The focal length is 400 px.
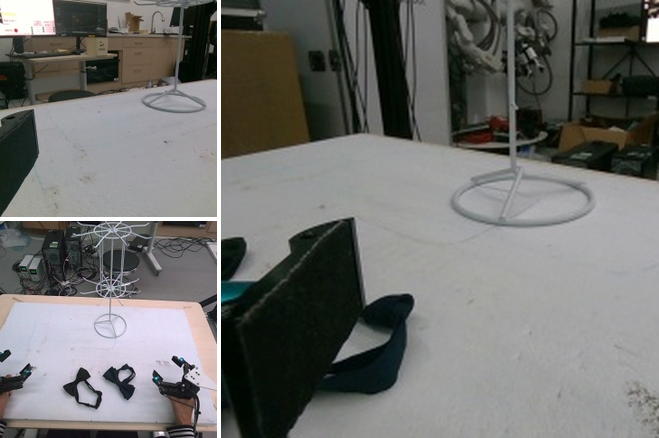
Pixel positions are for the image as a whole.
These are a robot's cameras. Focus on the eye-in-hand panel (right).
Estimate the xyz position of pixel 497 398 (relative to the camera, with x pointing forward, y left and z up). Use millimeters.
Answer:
(165, -24, -76)

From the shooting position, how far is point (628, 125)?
2584 mm

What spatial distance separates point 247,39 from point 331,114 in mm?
582

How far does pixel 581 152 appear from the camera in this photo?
169.5 centimetres

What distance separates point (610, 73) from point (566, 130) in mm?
867

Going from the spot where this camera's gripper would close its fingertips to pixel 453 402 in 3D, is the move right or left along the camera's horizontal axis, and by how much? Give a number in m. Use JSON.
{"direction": "left", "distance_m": 0.020}

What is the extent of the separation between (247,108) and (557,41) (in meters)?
2.449

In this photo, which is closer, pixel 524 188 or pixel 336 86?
pixel 524 188

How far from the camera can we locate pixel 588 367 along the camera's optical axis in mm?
173

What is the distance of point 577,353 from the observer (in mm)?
183

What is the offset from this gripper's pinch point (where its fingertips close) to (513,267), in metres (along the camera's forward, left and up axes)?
(0.153, -0.024, -0.026)

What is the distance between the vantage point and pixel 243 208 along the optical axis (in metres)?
0.414

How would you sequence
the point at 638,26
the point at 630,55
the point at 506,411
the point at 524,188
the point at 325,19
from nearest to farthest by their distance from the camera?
the point at 506,411
the point at 524,188
the point at 325,19
the point at 638,26
the point at 630,55

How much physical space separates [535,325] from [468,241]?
4.34 inches

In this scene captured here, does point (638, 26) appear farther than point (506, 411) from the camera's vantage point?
Yes

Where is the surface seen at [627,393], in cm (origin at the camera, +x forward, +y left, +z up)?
(15.8, -7.9, -7.4)

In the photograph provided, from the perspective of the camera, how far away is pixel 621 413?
149 millimetres

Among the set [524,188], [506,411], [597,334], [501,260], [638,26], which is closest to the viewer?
[506,411]

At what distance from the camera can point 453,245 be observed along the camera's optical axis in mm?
302

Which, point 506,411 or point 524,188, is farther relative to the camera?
point 524,188

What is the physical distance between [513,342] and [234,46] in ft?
6.574

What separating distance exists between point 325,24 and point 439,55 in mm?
701

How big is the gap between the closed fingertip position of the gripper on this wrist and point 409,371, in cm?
10.7

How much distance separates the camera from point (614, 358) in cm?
17.6

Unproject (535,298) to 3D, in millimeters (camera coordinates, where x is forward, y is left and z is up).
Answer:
(228, -56, -47)

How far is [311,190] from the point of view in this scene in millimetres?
453

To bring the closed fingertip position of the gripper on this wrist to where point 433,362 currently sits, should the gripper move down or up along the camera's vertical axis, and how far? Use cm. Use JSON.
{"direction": "down", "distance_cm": 6.1}
